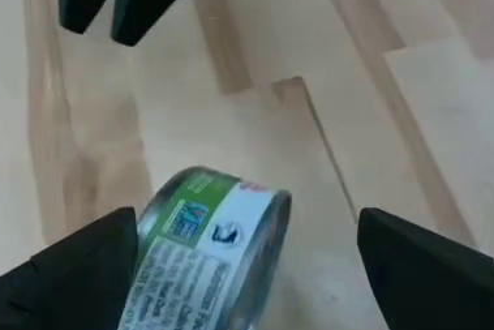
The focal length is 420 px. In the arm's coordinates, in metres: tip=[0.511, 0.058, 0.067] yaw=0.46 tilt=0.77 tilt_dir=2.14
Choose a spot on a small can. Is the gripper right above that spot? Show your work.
Small can: pixel (202, 264)
Where the gripper would land: (251, 226)
Error right in the image ≈ -0.013 m
Error up in the image ≈ -0.010 m
Image right, in the arm's axes = (cos(yaw), sin(yaw)) = (cos(0.46), sin(0.46)) = (0.896, 0.444)
Image up, in the arm's axes = (-sin(yaw), cos(yaw)) = (-0.444, 0.896)
Move = error right · image right + error up · image up = -0.013 · (0.896, 0.444) + (-0.010) · (-0.444, 0.896) = (-0.007, -0.015) m
New position = tip + move = (0.511, 0.058) + (-0.007, -0.015) = (0.504, 0.043) m
Length of the move = √((-0.007)² + (-0.015)²) = 0.017 m
Lined up (within 0.02 m)? 0.017 < 0.02, so yes
